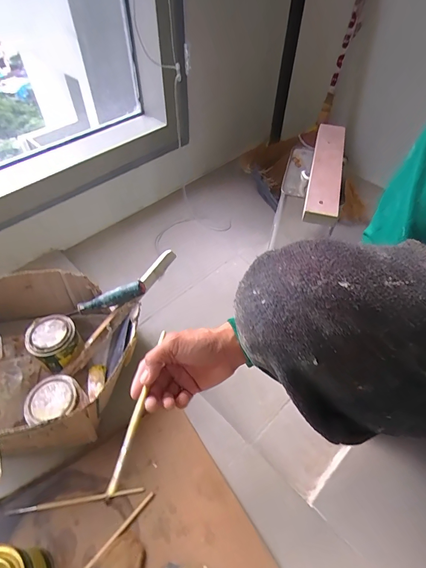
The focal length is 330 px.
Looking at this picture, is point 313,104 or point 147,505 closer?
point 147,505

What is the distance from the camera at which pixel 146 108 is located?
907 mm

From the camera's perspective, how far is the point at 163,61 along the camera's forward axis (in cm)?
83.0

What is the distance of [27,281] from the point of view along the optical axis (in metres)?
0.560

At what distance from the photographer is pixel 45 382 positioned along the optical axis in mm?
464

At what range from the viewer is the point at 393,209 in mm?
369

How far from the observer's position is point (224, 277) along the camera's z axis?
77.3 cm

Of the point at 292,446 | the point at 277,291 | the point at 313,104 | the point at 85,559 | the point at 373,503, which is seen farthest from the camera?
the point at 313,104

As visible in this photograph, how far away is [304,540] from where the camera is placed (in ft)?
1.411

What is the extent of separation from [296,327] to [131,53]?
1040 mm

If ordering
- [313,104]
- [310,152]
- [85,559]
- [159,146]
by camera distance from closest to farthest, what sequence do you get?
[85,559] < [310,152] < [159,146] < [313,104]

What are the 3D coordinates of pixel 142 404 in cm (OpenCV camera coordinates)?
(-7.9, 13.6, 37.4)

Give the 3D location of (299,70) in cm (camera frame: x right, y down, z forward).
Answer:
(22.7, -55.8, 86.4)

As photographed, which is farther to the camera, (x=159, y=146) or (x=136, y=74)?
(x=136, y=74)

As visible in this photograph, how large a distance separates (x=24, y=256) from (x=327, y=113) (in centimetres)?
84.4

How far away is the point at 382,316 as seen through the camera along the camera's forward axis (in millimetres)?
203

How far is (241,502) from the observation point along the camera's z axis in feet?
1.497

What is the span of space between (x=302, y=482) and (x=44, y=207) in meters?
0.700

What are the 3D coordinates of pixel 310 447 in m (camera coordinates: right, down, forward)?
(0.156, 0.260, 0.528)

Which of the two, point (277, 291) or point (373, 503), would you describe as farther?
point (373, 503)

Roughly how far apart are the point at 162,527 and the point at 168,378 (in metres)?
0.191

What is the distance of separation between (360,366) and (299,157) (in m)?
0.527

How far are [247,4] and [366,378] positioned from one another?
4.080 ft
